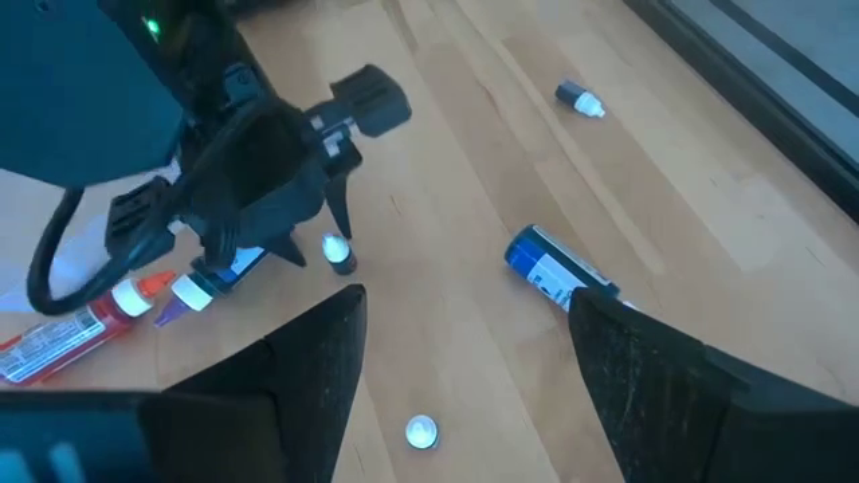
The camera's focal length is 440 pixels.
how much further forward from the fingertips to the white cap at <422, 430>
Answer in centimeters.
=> About 10.1 centimeters.
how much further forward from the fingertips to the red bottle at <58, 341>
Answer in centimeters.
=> About 16.2 centimeters.
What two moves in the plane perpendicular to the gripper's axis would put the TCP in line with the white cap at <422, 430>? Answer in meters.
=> Left 0.014 meters, down 0.134 meters.
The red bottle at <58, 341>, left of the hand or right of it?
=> Left.
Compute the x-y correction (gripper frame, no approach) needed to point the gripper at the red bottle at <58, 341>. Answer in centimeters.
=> Left 26.9 centimeters, down 11.6 centimeters.
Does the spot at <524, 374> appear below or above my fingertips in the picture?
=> Below.
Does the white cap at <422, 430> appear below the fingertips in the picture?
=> Yes.
